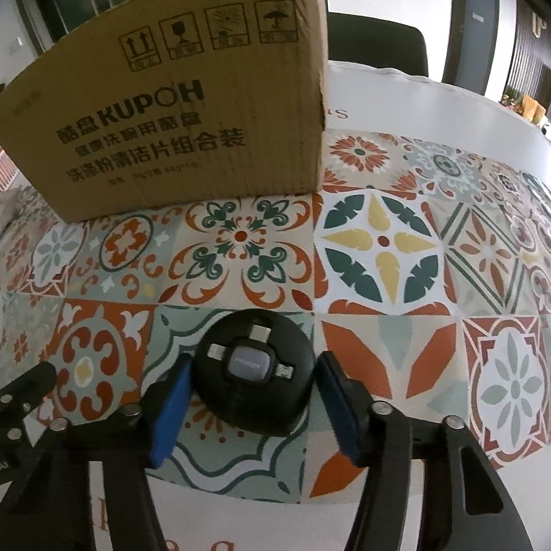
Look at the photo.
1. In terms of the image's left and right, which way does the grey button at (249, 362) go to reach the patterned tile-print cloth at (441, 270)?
right
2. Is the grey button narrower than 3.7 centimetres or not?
yes
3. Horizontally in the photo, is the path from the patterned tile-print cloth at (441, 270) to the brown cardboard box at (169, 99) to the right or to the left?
left
